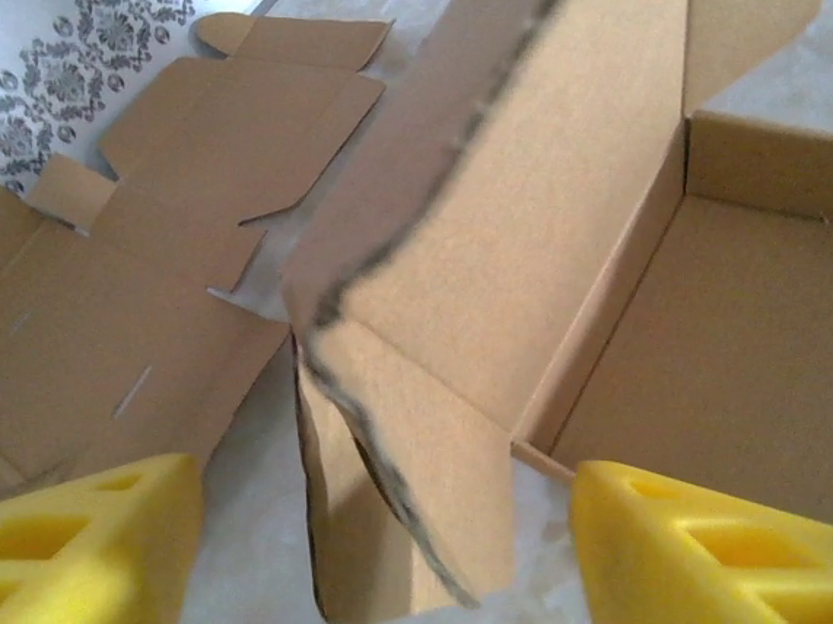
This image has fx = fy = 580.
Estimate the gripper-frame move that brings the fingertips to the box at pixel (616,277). 95 mm to the right / 31 mm down / 143 mm forward
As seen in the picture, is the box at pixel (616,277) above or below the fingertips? Above
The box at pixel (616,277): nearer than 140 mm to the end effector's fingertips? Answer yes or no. No
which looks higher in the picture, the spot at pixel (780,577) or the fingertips The fingertips
